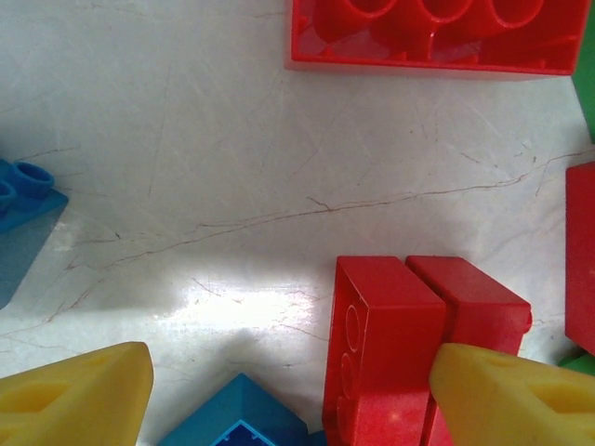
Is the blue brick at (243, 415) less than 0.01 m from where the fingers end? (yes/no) No
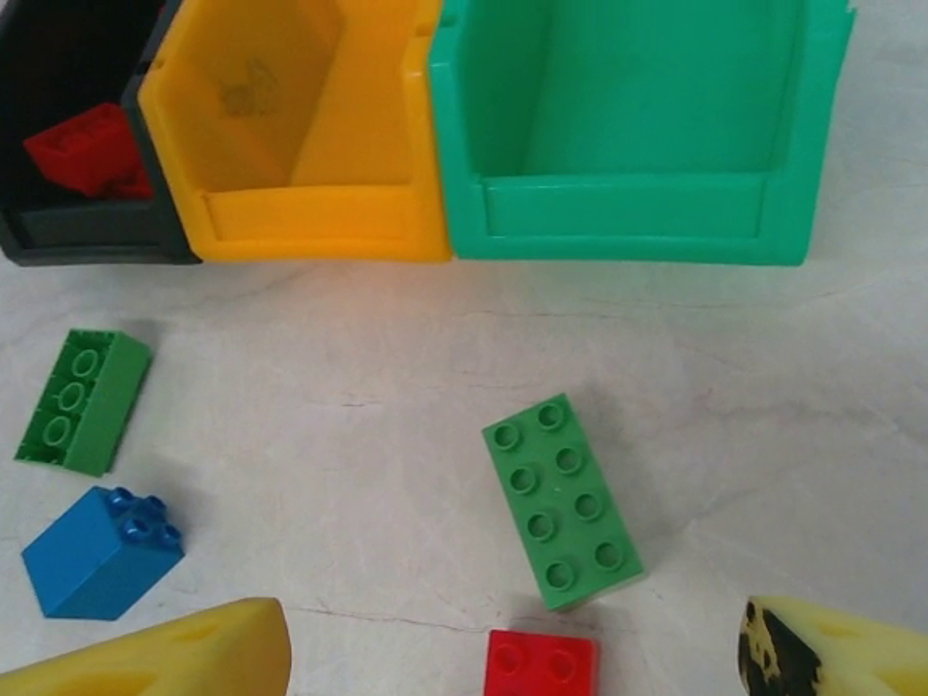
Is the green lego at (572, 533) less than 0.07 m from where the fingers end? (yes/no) No
